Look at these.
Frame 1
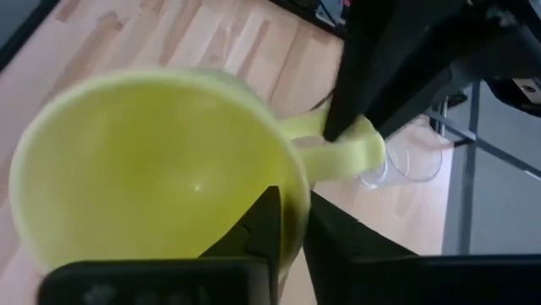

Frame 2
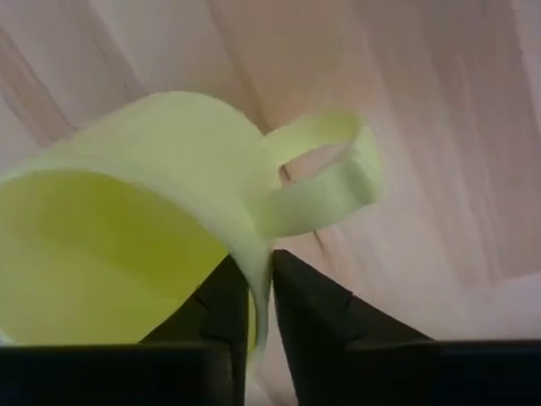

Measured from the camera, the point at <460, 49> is 13.4 centimetres away.
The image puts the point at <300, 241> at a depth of 18.2 centimetres.
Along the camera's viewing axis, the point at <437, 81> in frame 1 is 11.6 centimetres out.
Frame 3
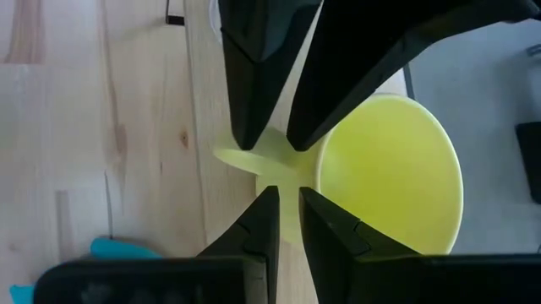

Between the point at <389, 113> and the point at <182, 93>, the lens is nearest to the point at <389, 113>.
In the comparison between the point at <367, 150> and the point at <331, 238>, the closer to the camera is the point at <331, 238>.
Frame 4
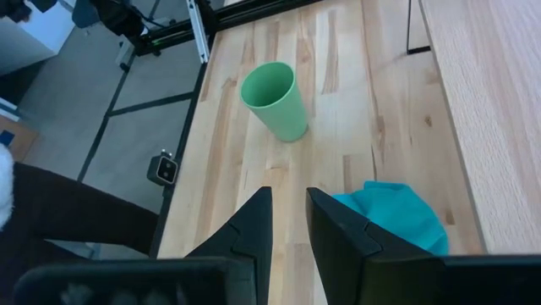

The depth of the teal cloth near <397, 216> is 31.8 centimetres.
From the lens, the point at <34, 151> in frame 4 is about 249.3 centimetres away.
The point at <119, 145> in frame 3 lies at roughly 29.3 centimetres from the camera.
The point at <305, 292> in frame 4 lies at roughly 36.0 centimetres from the camera.
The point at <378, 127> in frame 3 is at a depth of 15.2 centimetres.
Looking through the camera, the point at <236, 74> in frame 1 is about 49.5 centimetres away.
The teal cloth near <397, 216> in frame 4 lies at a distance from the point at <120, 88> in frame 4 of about 266.2 centimetres.
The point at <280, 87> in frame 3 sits 7.8 centimetres from the camera.
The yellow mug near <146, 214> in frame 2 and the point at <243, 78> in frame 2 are 6.7 centimetres apart.
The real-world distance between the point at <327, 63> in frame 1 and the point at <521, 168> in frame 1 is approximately 224.1 centimetres.
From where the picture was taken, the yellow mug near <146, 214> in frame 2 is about 14.1 centimetres away.
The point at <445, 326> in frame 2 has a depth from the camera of 19.4 centimetres.
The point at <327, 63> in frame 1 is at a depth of 56.5 centimetres.
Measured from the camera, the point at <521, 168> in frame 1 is 197.3 centimetres away.
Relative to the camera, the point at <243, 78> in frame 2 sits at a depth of 14.8 centimetres.
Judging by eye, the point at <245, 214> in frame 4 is 7.9 centimetres from the camera.
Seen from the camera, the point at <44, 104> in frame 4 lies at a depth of 289.1 centimetres.
